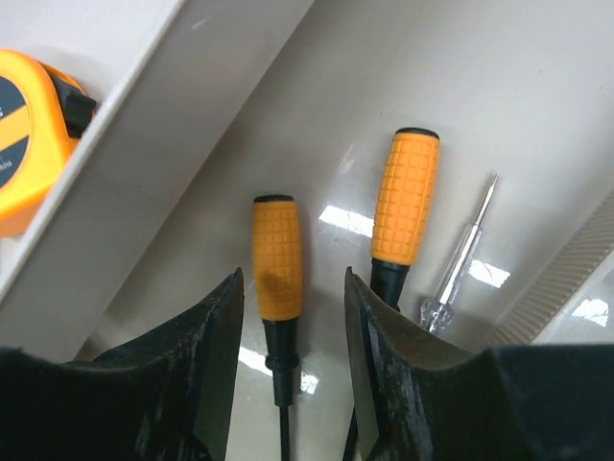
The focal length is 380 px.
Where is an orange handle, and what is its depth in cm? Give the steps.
Position in the image: (408, 182)
Edge pixels: (392, 262), (418, 129)
Apparent size = √((418 - 392)² + (262 - 129)²) = 136 px
Real size ≈ 5.4 cm
Distance = focal length · real size / apparent size = 380 · 5.4 / 136 = 15.1 cm
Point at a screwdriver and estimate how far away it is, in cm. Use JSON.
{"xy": [275, 234], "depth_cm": 16.1}
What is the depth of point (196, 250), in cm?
18.9
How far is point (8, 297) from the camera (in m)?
0.09
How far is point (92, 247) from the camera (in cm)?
10.4
